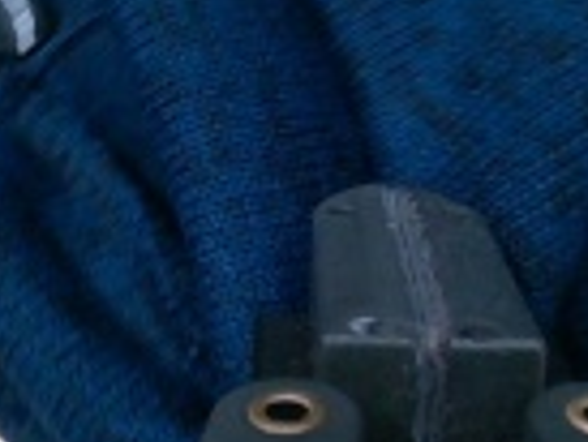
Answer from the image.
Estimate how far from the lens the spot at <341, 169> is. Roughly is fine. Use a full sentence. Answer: Seen from the camera, the spot at <341, 169> lies at a depth of 12 centimetres.
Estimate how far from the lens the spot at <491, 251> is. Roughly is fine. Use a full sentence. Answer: Seen from the camera, the spot at <491, 251> lies at a depth of 9 centimetres.
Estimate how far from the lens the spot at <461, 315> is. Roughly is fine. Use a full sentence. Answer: Seen from the camera, the spot at <461, 315> lies at a depth of 8 centimetres.
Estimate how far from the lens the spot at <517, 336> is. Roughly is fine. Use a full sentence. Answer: Seen from the camera, the spot at <517, 336> lies at a depth of 8 centimetres.
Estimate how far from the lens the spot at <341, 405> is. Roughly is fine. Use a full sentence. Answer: Seen from the camera, the spot at <341, 405> lies at a depth of 7 centimetres.
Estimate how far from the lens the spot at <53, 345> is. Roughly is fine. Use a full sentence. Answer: Seen from the camera, the spot at <53, 345> lies at a depth of 12 centimetres.
